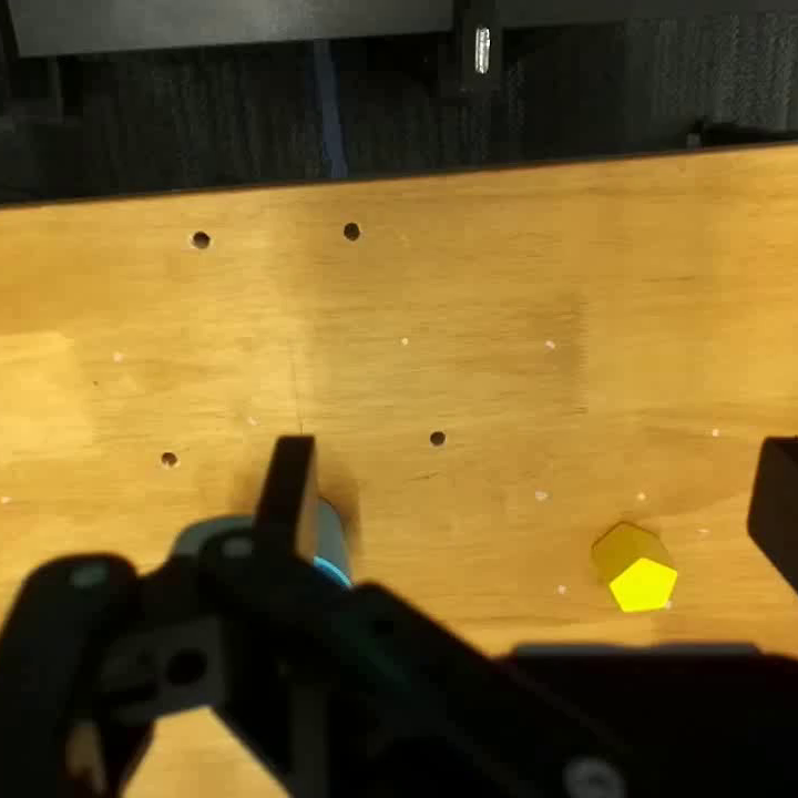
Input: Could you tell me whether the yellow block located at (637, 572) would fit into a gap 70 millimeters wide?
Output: Yes.
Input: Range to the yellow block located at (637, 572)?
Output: That's 50.5 centimeters.
